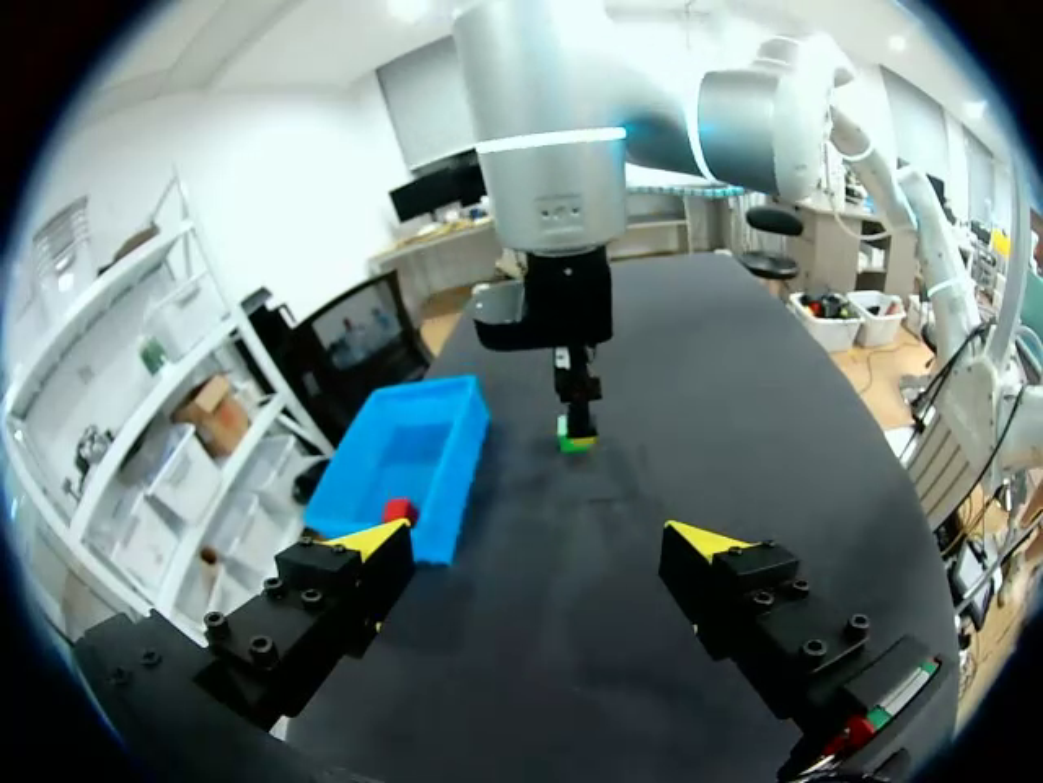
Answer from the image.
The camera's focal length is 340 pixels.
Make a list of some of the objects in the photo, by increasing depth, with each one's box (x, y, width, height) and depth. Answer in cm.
1. red cube: [383, 498, 36, 29]; 33.7 cm
2. blue plastic bin: [305, 375, 184, 189]; 45.9 cm
3. black office chair: [248, 271, 184, 173]; 111.7 cm
4. clear plastic bin: [240, 434, 76, 80]; 120.2 cm
5. black office chair: [737, 206, 66, 76]; 121.3 cm
6. black computer monitor: [389, 168, 71, 54]; 248.4 cm

